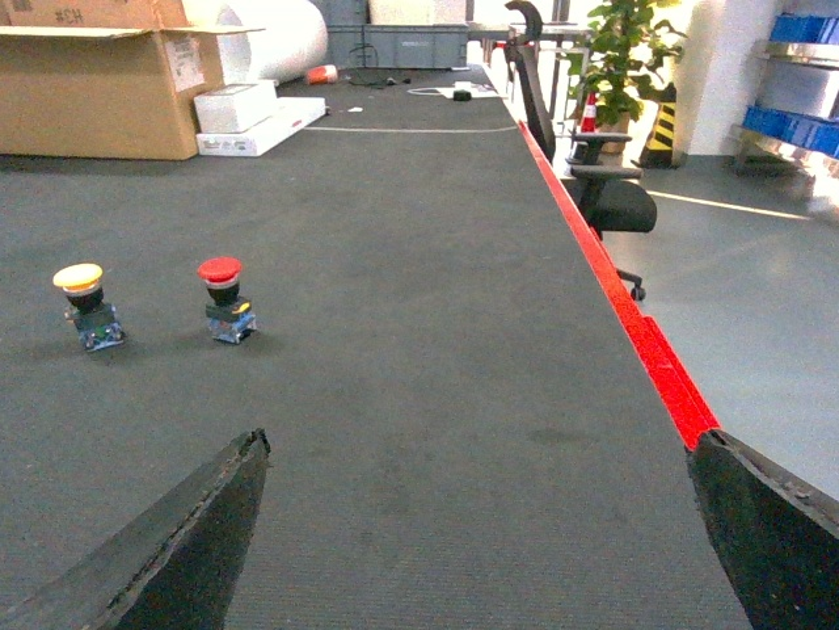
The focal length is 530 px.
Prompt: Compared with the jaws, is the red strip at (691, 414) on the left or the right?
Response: Confirmed: right.

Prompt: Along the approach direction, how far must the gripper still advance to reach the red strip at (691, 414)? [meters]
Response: 0.274 m or so.

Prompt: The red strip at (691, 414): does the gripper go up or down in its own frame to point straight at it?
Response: Move the gripper down.

